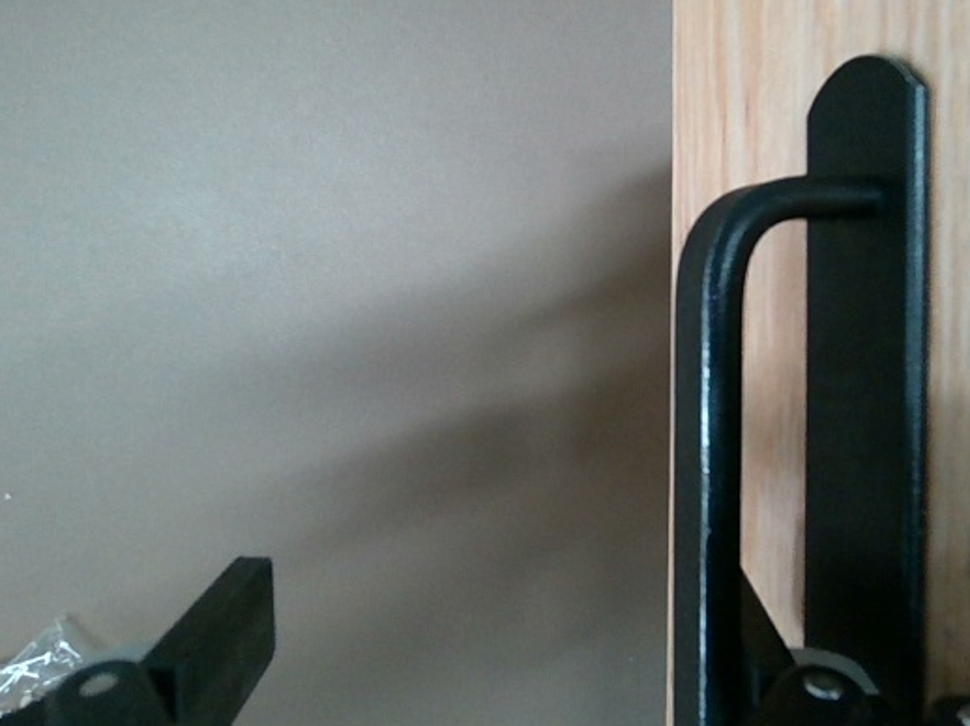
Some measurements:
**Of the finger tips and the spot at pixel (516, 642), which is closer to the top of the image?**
the finger tips

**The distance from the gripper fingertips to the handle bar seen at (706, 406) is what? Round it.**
7 centimeters

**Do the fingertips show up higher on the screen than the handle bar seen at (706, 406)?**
no

